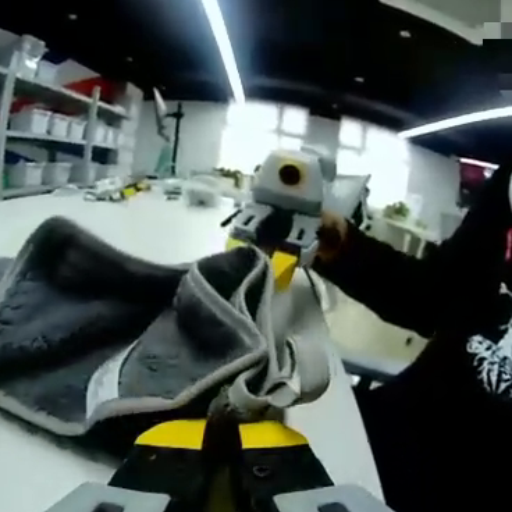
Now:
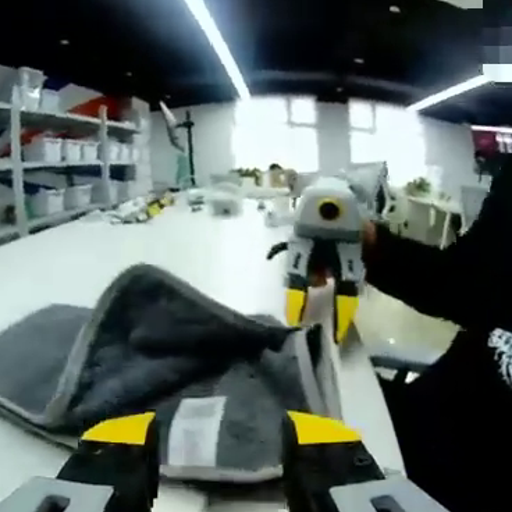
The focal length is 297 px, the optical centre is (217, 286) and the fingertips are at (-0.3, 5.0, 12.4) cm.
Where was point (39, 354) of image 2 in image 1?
out of view
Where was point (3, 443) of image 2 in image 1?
out of view
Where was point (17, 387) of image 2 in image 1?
out of view
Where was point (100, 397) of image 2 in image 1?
[17, 340]
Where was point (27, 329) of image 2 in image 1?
out of view
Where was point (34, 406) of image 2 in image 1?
out of view
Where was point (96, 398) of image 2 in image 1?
[12, 341]
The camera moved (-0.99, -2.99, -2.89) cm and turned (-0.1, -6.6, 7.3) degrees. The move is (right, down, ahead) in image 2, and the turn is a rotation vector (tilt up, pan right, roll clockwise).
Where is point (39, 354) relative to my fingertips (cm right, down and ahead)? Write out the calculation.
Match in image 1: out of view, so can't triangulate
Estimated depth ≈ 23.8 cm
Right of the camera ≈ -16.7 cm
Down from the camera ≈ 6.4 cm
Offset = (right, down, depth) - fingertips = (-16.7, 6.4, 23.8) - (-0.3, 5.0, 12.4) = (-16.4, 1.4, 11.4) cm
Between the fingers? no
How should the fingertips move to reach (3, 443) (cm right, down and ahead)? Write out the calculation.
Match in image 1: out of view, so can't triangulate
Estimated depth ≈ 16.0 cm
Right of the camera ≈ -16.5 cm
Down from the camera ≈ 12.1 cm
Offset = (right, down, depth) - fingertips = (-16.5, 12.1, 16.0) - (-0.3, 5.0, 12.4) = (-16.2, 7.1, 3.6) cm
Between the fingers? no
